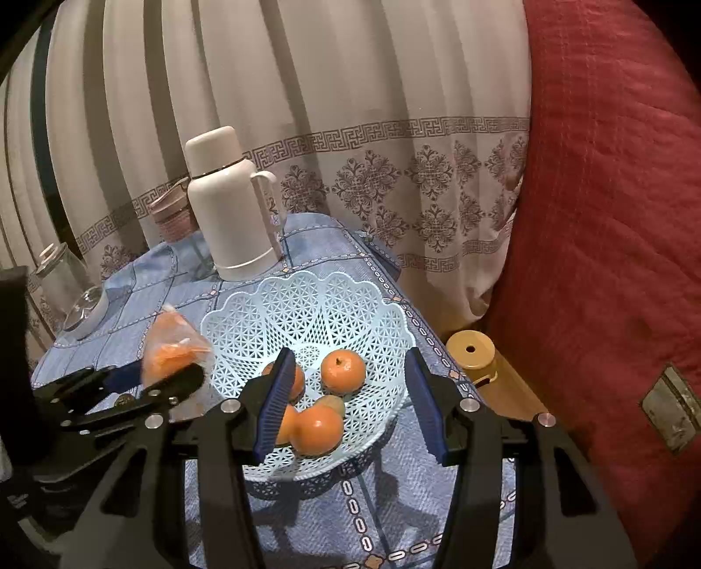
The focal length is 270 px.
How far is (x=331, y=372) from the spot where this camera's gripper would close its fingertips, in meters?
0.095

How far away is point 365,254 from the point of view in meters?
0.442

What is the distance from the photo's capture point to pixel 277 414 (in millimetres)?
91

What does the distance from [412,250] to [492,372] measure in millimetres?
577

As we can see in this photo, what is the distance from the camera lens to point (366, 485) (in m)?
0.159

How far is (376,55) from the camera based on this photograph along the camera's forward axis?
1.520ft

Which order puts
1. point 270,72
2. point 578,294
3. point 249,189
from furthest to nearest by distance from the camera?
1. point 578,294
2. point 270,72
3. point 249,189

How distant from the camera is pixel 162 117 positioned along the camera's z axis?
42.1 centimetres

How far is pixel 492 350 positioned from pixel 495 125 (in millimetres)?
783

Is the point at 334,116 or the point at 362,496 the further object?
the point at 334,116

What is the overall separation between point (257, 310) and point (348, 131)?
42.6 centimetres

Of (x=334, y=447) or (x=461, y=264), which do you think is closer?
(x=334, y=447)

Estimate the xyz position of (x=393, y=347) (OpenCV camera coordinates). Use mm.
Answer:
(40, 52, 225)

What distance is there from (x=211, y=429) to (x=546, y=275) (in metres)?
0.976

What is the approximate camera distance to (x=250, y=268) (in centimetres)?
41.9

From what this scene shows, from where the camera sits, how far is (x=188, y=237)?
39.9 cm

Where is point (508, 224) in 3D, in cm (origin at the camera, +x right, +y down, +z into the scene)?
(57.4, -22.2, 82.4)

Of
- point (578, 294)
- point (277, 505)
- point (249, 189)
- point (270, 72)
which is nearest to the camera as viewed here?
point (277, 505)

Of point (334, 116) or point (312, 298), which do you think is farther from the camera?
point (334, 116)

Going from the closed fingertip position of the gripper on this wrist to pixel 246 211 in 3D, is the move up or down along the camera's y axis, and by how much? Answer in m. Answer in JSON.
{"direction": "up", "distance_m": 0.151}

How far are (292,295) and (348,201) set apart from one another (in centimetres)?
38.0

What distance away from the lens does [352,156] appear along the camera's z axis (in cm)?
53.1

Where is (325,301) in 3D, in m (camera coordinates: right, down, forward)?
(-0.024, 0.016, 0.293)

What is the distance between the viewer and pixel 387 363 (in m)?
0.223

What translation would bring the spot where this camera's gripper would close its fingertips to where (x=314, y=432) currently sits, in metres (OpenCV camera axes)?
(-0.023, 0.062, 0.033)

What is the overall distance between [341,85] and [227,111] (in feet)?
0.811

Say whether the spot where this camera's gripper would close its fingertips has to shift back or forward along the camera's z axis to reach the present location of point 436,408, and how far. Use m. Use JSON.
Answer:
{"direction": "back", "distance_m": 0.053}
